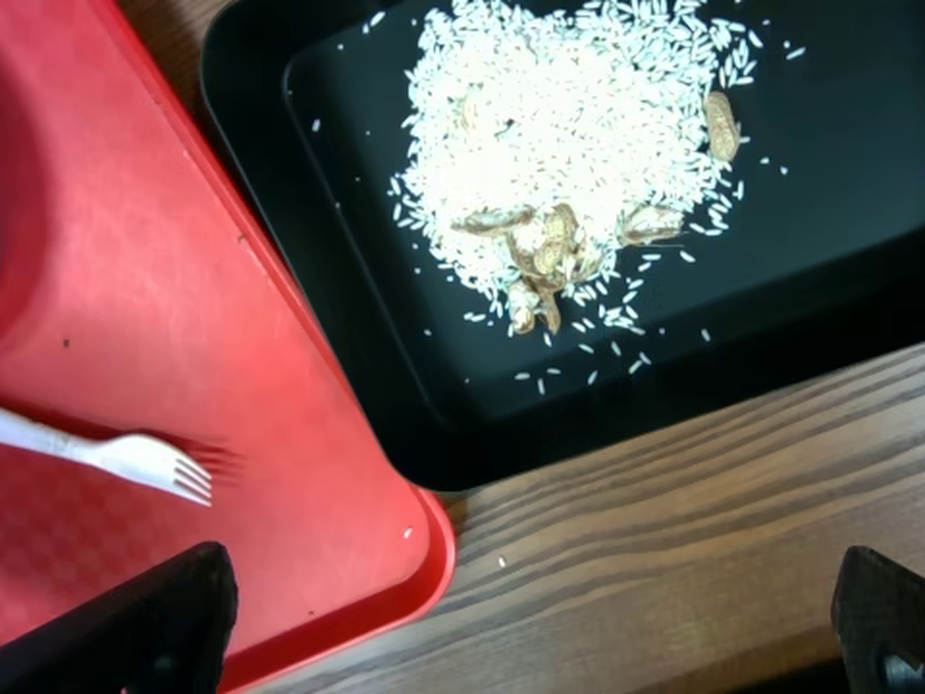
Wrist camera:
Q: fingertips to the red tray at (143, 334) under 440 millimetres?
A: yep
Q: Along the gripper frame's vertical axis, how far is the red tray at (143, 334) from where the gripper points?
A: down 39 millimetres
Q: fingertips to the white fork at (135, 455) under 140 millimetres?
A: nope
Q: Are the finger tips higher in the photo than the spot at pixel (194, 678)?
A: yep
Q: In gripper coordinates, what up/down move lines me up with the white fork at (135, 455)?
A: down 95 millimetres
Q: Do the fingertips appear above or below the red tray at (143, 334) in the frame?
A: below
